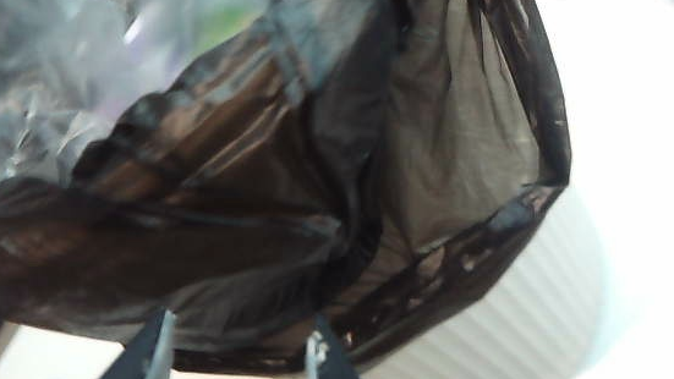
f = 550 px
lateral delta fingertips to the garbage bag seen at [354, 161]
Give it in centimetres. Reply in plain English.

The horizontal offset in the image from the tool tip to the garbage bag seen at [354, 161] is 2.3 cm right.

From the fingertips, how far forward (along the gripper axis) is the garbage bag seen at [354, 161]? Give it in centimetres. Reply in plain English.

In the gripper's forward direction, the gap from the tips to the garbage bag seen at [354, 161] measures 4.3 cm.

